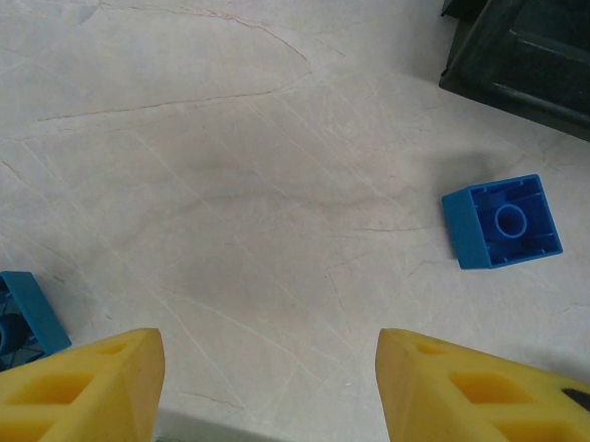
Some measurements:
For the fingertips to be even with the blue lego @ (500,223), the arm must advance 2.8 inches.
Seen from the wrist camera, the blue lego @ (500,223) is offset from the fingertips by 3.7 inches to the right.
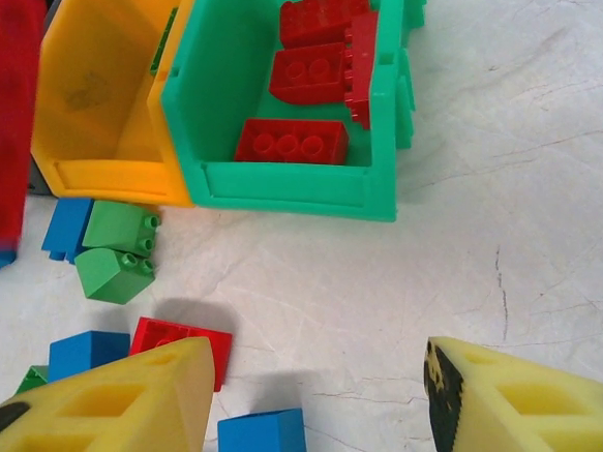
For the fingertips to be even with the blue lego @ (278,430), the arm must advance 2.0 inches.
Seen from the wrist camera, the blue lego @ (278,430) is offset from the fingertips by 0.7 inches to the left.
